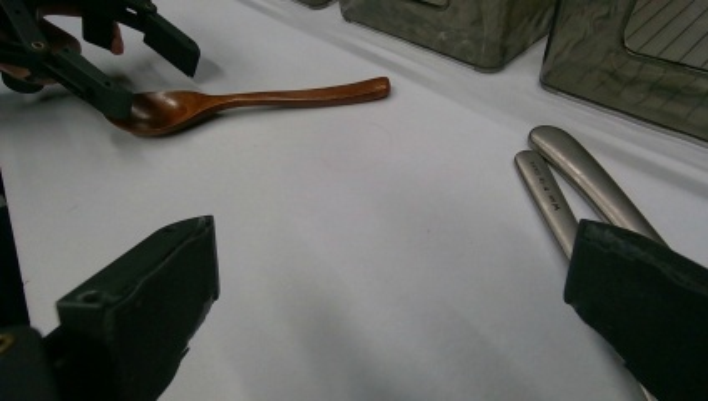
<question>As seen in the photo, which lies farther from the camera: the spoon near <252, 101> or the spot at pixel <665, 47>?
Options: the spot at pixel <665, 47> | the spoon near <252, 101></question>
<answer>the spoon near <252, 101></answer>
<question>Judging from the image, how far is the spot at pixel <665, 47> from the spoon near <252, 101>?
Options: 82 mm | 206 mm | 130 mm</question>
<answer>206 mm</answer>
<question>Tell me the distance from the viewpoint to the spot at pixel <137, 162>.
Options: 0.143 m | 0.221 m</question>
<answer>0.221 m</answer>
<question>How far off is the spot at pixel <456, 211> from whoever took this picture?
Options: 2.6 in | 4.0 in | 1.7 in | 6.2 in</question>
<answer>6.2 in</answer>
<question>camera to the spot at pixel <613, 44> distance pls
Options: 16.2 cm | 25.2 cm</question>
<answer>16.2 cm</answer>
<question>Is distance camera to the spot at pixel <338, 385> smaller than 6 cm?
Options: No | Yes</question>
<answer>No</answer>
